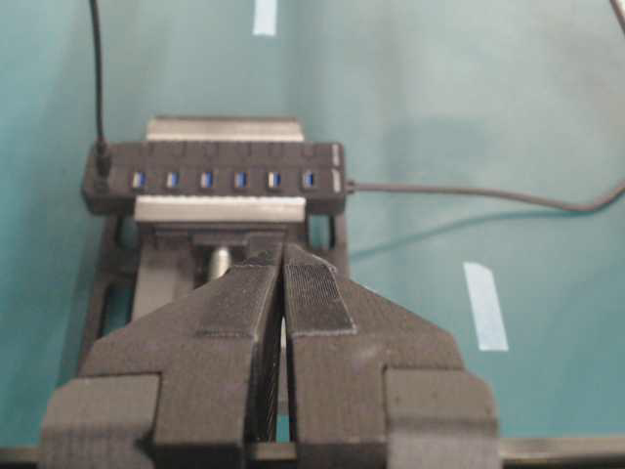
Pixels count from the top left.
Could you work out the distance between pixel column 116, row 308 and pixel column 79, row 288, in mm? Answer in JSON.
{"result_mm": 29}
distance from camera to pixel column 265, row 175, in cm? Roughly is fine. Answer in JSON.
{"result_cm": 38}
